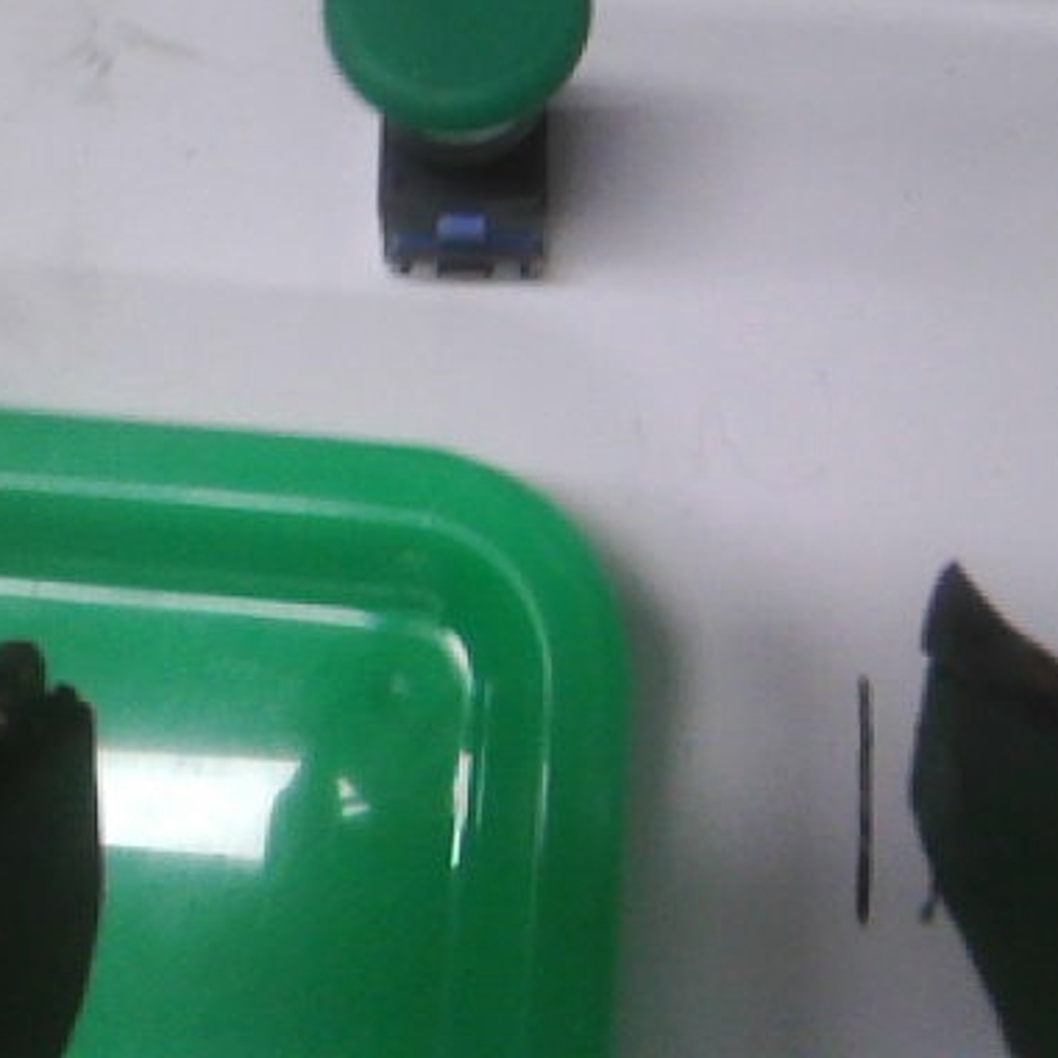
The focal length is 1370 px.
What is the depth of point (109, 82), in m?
0.271
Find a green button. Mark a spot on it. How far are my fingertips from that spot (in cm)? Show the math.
Where the fingertips would meet: at (503, 733), depth ≈ 11.7 cm
Green button: at (460, 6), depth ≈ 19.4 cm
Forward = object depth - fingertip depth = 19.4 - 11.7 = 7.7 cm
Right of the fingertips ≈ -0.4 cm
Down from the fingertips ≈ -8.2 cm
Total distance = √(forward² + right² + down²) = √(7.7² + (-0.4)² + (-8.2)²) = 11.3 cm
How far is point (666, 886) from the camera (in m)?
0.230
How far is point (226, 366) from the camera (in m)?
0.252
